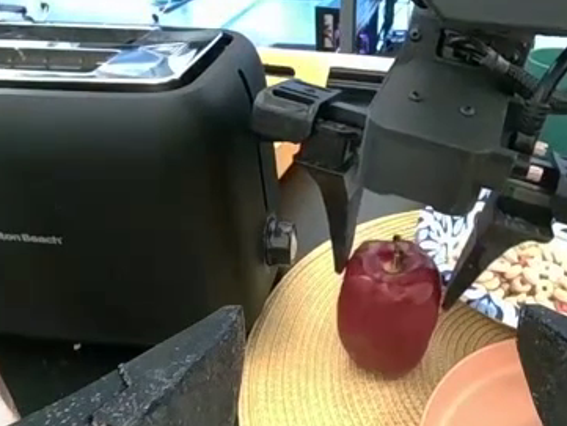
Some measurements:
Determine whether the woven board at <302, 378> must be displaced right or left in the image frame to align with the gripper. Right
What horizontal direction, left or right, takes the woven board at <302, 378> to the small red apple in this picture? Right
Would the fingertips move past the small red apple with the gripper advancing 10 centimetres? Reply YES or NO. NO
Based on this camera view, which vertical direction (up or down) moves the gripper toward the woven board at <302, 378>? Down
